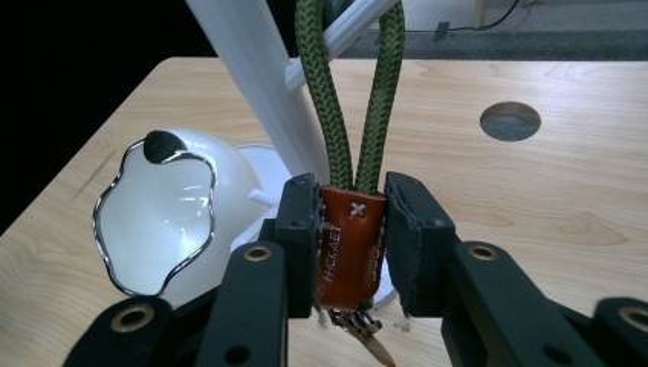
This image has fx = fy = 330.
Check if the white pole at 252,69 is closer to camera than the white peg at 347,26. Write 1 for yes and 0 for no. 0
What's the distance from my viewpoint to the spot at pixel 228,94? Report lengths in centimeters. 46.0 cm.
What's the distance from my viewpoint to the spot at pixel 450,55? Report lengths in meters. 1.193 m.
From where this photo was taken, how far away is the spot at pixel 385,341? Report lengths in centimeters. 23.0 cm.
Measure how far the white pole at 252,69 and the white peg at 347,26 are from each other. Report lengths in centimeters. 3.8 cm.
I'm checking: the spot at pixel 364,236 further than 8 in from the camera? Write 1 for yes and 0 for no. 0
